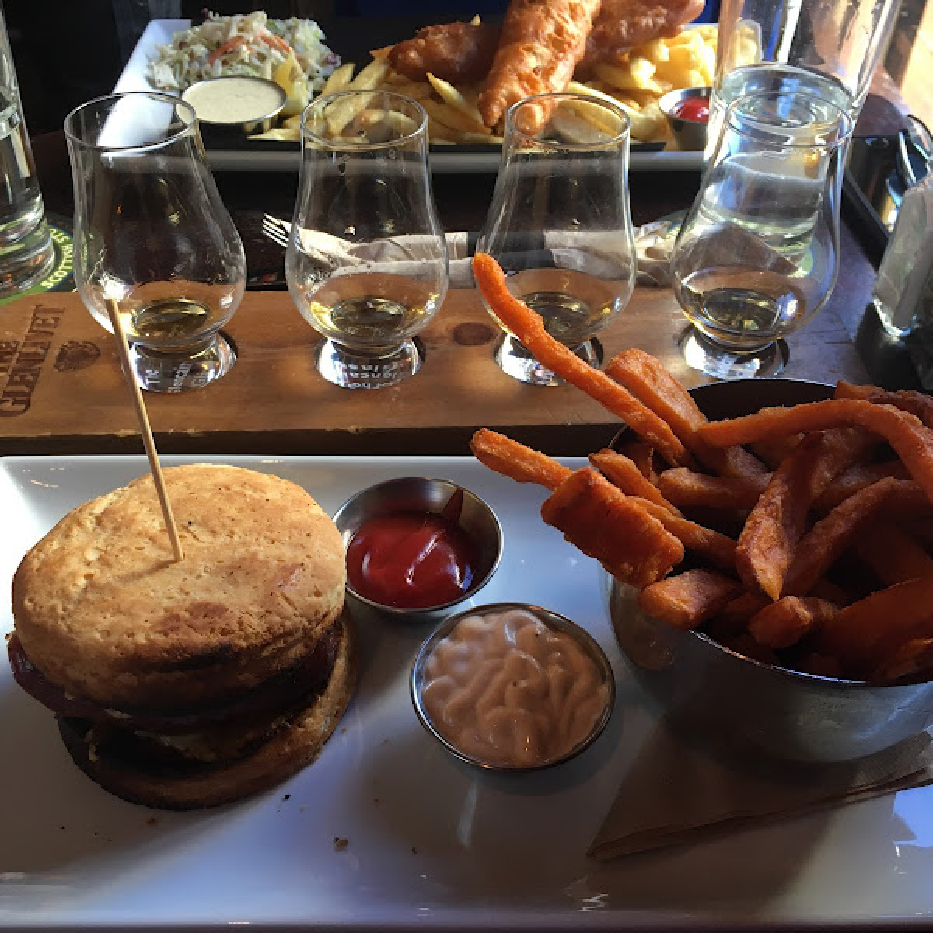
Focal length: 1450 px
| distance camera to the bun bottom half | 18 inches |
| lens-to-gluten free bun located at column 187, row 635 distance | 17 inches |
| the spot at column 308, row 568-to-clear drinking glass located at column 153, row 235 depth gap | 4 inches |
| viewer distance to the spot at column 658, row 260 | 24 inches |
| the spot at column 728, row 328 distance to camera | 22 inches |
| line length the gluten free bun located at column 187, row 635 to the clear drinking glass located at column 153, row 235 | 7 inches |
